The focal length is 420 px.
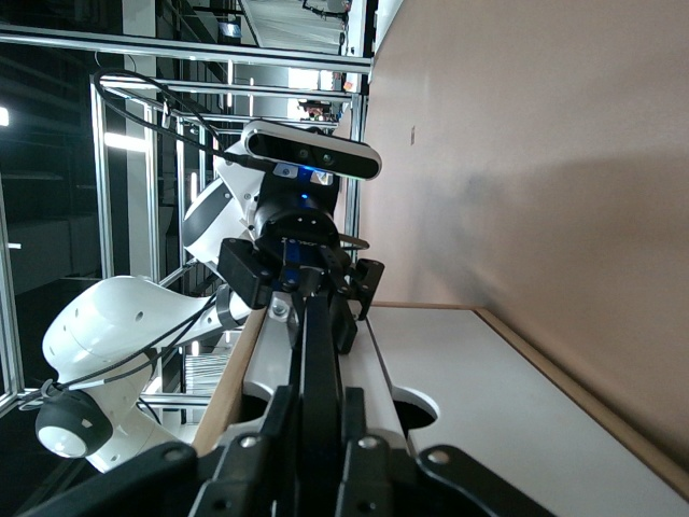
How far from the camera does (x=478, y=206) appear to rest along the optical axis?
15.87 inches

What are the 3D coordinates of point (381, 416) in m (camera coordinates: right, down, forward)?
(0.016, 0.071, 0.190)

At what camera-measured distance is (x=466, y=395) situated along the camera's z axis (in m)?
0.220

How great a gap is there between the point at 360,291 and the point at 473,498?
219 millimetres

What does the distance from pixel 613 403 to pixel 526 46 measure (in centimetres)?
26.4

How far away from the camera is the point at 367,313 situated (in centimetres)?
33.9

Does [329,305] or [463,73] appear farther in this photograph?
[463,73]

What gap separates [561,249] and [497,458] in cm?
15.0

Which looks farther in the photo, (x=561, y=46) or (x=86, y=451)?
(x=86, y=451)

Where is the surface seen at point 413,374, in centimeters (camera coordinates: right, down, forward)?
(3.8, 6.6, 24.0)

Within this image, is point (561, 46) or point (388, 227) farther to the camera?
point (388, 227)

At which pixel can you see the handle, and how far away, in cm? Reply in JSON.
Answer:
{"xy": [318, 345], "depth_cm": 18.0}

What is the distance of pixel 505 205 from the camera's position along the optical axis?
0.348 m

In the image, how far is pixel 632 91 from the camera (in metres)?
0.211

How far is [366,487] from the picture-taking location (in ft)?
0.307

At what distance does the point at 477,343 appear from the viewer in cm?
29.1

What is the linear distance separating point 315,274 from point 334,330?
0.050 metres

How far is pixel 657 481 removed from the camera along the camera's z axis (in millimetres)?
161
